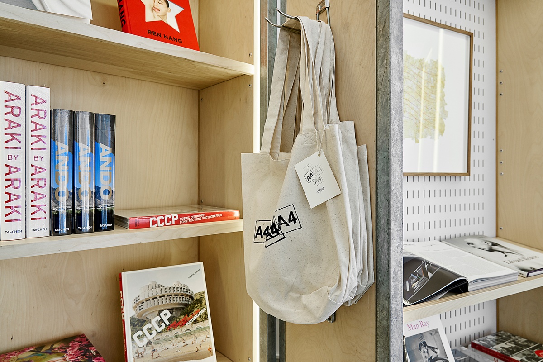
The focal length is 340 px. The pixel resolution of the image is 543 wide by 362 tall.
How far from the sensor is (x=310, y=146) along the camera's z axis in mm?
690

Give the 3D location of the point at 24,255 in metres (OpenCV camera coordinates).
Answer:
(-0.47, 0.14, 0.66)

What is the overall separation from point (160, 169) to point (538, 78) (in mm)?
1389

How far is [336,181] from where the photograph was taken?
649mm

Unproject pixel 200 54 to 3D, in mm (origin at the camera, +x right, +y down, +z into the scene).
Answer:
(-181, -322, 875)

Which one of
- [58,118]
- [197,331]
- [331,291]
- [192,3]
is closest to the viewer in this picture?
[331,291]

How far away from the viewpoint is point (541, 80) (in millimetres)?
1241

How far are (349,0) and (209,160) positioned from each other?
65 centimetres

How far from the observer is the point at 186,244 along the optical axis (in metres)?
1.19

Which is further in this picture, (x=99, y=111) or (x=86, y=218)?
(x=99, y=111)

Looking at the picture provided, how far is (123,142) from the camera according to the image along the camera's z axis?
1.07m

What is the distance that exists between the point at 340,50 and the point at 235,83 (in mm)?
392

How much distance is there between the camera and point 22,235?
689 mm

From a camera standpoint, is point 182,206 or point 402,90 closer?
point 402,90

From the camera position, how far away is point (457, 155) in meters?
1.30

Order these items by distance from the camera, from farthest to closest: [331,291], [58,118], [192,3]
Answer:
[192,3]
[58,118]
[331,291]

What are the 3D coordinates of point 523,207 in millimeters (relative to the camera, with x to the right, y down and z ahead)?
(969, 103, 1318)

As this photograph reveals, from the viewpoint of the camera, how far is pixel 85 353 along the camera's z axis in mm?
863

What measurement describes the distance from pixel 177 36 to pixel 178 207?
1.72 ft

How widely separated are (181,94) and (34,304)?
747mm

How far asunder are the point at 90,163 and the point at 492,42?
5.04 feet

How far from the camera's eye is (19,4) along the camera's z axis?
68 centimetres
